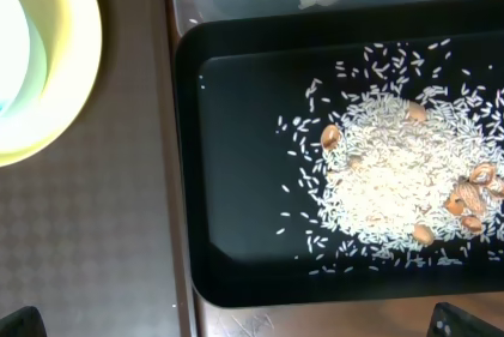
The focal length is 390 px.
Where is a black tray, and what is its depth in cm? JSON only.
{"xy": [252, 60], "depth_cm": 28.7}
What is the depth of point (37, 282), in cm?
30.3
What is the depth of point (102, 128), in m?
0.296
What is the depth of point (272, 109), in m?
0.288
